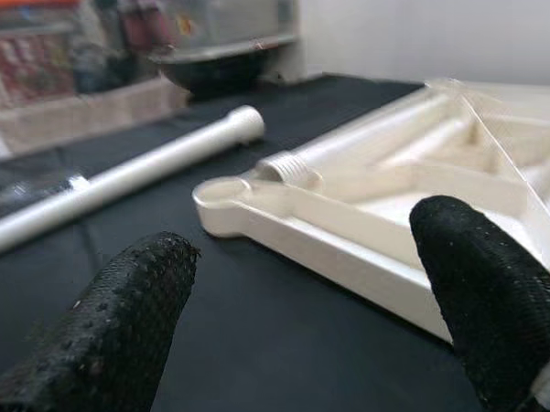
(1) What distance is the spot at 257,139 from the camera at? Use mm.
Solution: About 573 millimeters.
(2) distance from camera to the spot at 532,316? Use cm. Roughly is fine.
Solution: Close to 6 centimeters.
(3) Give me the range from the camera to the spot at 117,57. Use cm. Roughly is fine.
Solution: Around 113 centimeters.
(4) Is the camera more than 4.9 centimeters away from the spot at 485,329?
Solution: Yes
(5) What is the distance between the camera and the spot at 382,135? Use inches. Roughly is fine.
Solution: About 18 inches.
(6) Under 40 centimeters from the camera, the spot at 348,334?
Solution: Yes
